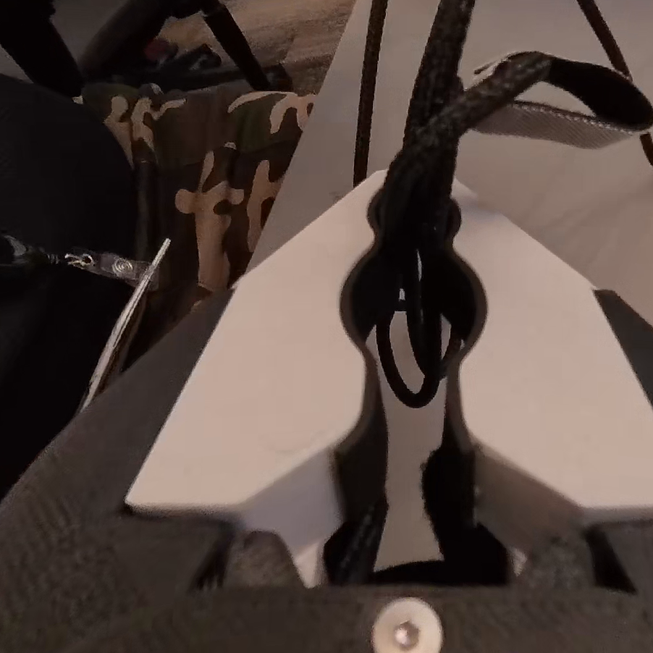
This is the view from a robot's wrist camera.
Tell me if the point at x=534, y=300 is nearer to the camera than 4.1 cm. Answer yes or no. No.
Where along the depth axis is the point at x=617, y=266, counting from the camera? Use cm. Roughly 23 cm.
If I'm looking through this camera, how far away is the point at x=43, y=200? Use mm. Roughly 298 mm.
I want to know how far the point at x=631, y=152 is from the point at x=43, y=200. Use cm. Roughly 28 cm.
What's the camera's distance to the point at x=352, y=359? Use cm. Roughly 8 cm.
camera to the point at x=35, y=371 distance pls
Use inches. Roughly 11 in.
